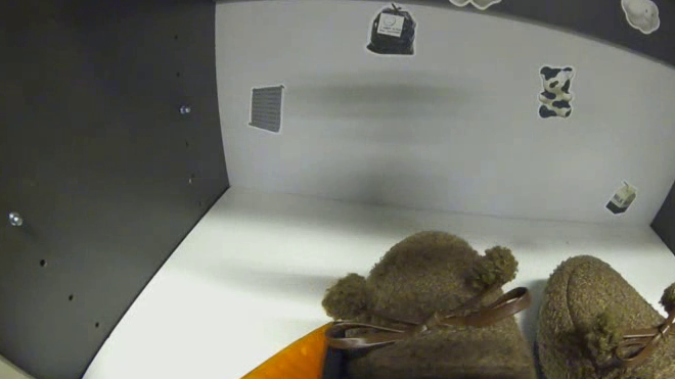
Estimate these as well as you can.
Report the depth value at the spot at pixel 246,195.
approximately 0.334 m

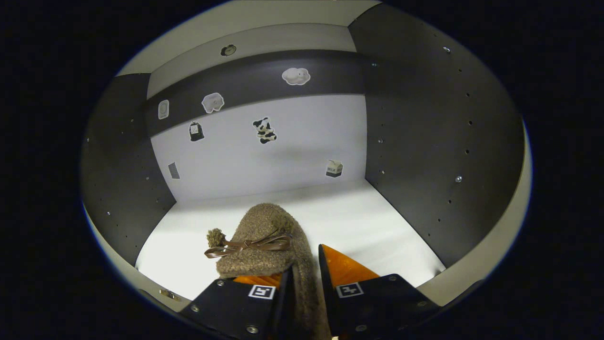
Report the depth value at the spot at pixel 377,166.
approximately 0.281 m

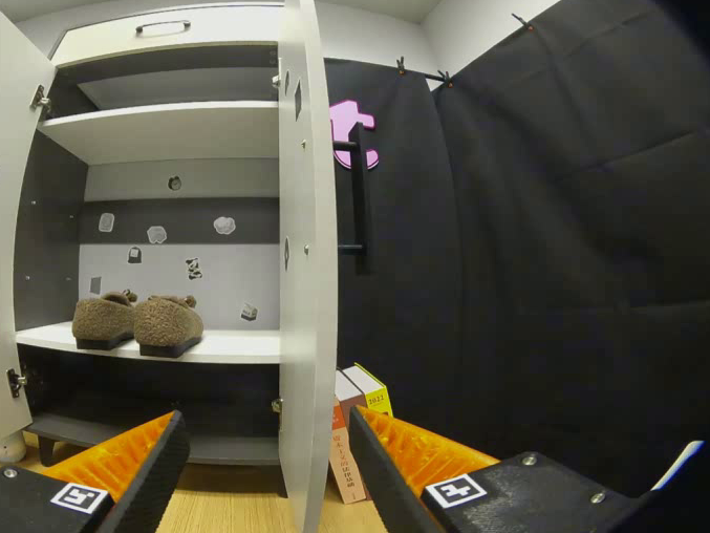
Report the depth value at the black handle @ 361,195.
approximately 0.258 m

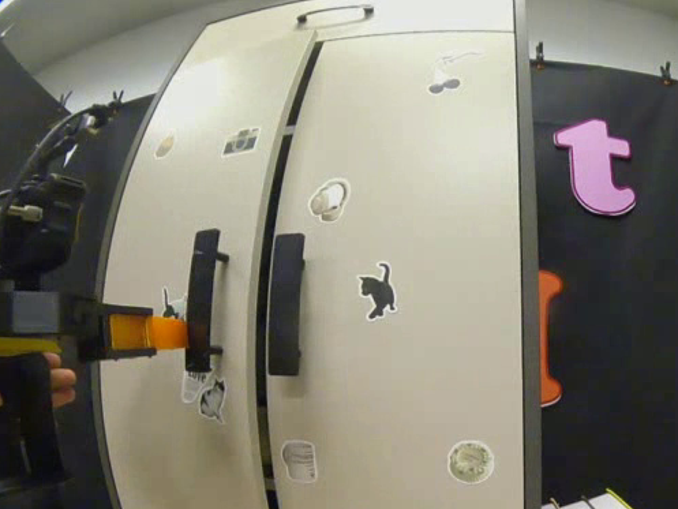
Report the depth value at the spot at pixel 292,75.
approximately 0.549 m

